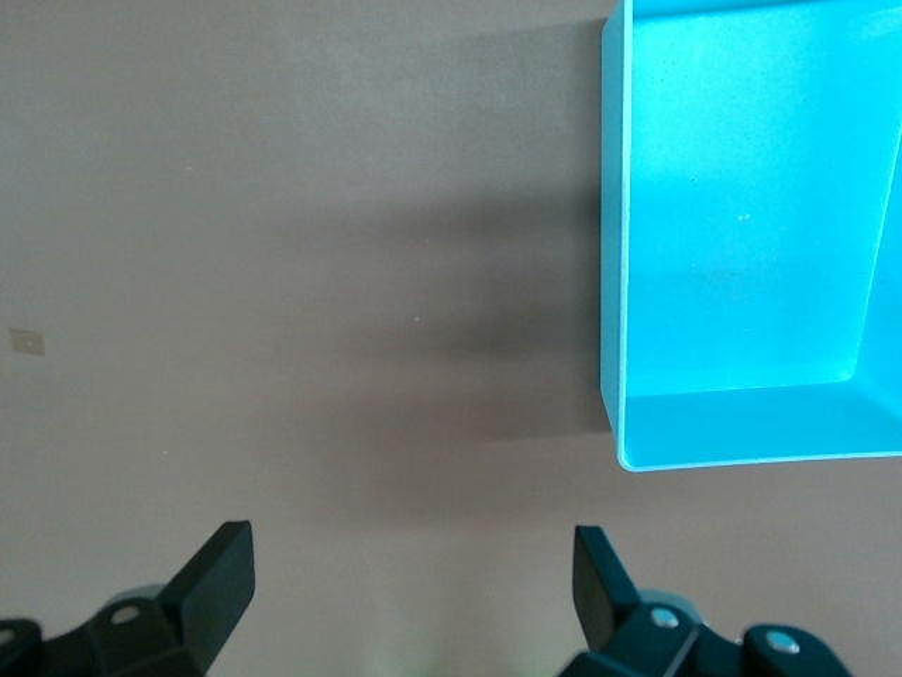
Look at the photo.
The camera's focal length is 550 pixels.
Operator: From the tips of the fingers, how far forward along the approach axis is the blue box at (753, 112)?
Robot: 10.4in.
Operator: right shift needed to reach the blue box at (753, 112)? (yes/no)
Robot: Yes.
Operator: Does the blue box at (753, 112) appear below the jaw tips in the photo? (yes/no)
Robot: No.
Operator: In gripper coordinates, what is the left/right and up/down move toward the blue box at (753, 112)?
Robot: Right by 9.4in and up by 7.9in.
